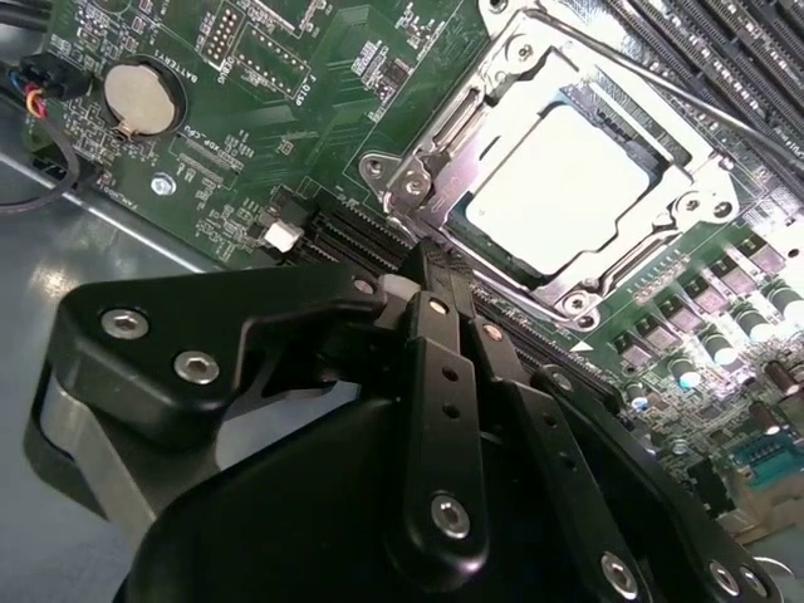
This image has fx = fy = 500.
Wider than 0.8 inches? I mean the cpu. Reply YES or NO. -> YES
